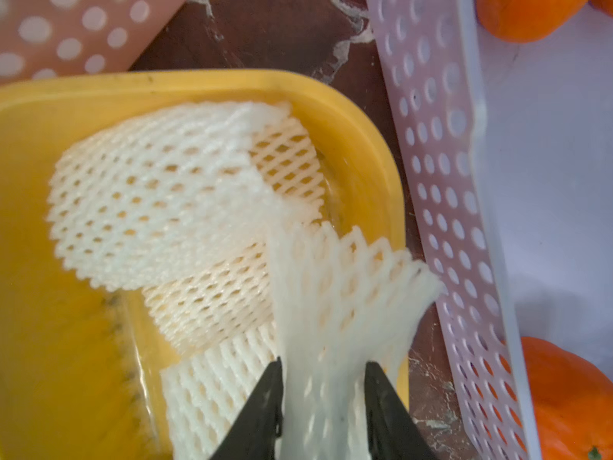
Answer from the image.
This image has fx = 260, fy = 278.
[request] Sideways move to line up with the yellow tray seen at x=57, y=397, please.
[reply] In the left-right direction, the yellow tray is displaced from the claw by 4.8 inches left.
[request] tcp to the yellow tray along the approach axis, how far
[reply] For the fingertips to be even with the yellow tray, the arm must advance 0.4 inches.
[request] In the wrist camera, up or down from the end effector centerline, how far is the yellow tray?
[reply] From the hand camera's perspective, the yellow tray is offset from the gripper centerline by 1.1 inches down.
